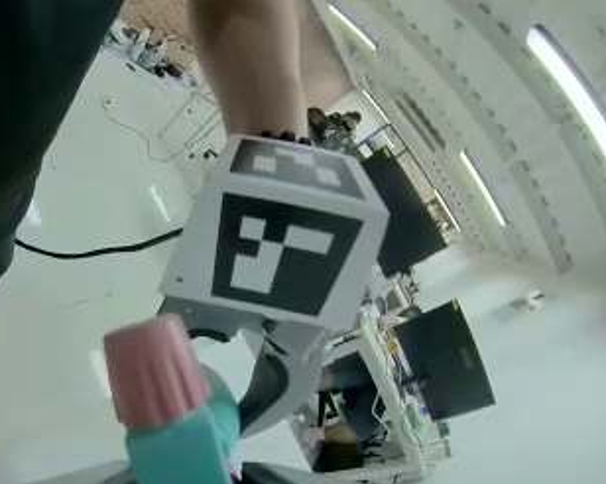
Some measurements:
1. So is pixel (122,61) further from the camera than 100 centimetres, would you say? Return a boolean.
True
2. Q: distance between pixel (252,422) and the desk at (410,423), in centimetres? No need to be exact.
Around 153 centimetres
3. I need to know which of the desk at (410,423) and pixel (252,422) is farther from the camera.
The desk at (410,423)
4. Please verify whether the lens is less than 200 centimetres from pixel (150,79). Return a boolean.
False
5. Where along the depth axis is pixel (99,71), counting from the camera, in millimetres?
Around 2233 millimetres
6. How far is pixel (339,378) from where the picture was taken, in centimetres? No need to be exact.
Around 153 centimetres
